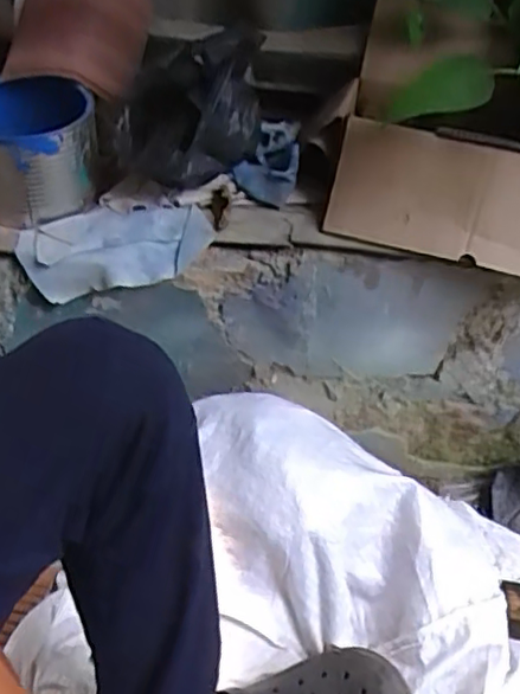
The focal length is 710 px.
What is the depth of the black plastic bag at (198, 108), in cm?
79.9
